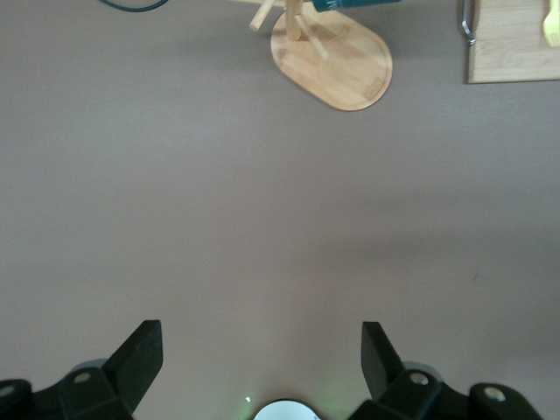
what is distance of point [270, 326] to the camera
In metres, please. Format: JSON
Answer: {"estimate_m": 0.676}
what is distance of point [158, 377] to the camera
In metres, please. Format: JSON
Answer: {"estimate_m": 0.700}
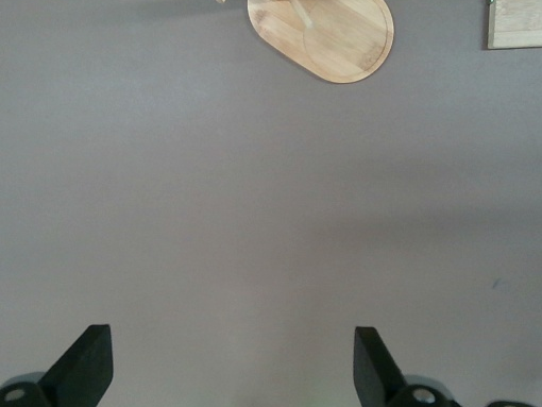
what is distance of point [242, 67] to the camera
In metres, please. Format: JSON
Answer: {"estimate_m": 0.607}
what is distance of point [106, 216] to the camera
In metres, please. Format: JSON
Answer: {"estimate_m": 0.657}
